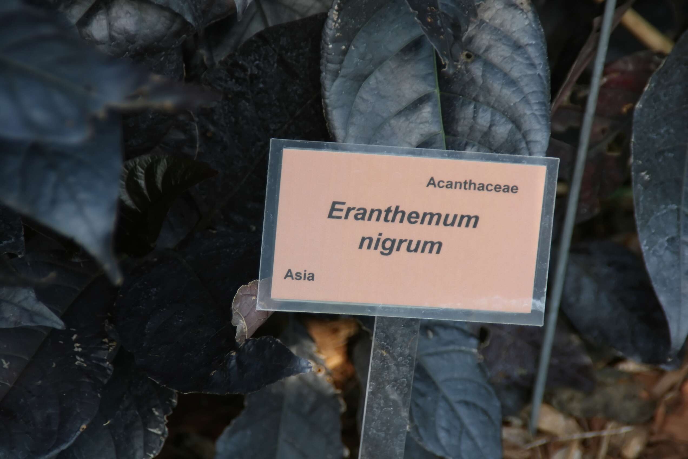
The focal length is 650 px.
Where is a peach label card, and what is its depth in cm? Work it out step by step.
Location: (406, 232)
Opposite edges: (264, 226), (549, 238)
Apparent size = sqrt((549 - 264)**2 + (238 - 226)**2) = 285 px
Actual size ~ 10.3 cm
Depth = focal length * actual size / apparent size = 650 * 10.3 / 285 = 23.5 cm
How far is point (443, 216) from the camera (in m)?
0.23
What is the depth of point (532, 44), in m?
0.24
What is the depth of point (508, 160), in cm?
23.2
